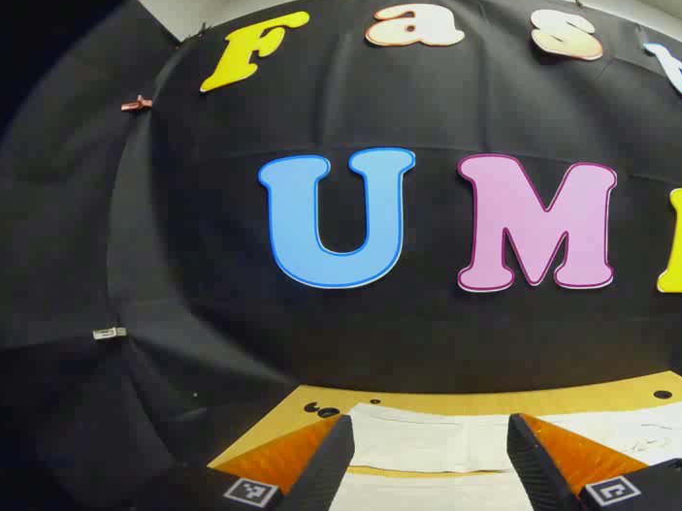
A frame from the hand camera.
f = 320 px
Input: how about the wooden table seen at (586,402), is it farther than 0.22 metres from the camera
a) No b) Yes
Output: b
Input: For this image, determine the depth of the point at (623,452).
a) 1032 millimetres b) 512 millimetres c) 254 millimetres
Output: c
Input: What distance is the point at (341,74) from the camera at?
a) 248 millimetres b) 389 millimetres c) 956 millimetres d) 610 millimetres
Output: d
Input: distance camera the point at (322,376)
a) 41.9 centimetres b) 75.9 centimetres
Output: b
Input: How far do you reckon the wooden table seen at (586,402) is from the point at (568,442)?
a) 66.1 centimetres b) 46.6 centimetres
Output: a
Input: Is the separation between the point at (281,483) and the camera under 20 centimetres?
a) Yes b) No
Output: a
